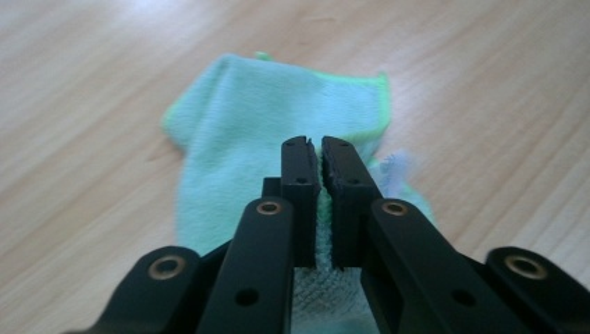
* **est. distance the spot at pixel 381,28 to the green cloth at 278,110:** 10 centimeters
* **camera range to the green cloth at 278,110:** 18 centimeters
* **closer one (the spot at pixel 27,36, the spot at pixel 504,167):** The spot at pixel 504,167
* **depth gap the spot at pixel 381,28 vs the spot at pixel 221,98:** 3 centimeters
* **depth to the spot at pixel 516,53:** 20 centimeters
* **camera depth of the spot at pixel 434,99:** 19 centimeters
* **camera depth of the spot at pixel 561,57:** 19 centimeters
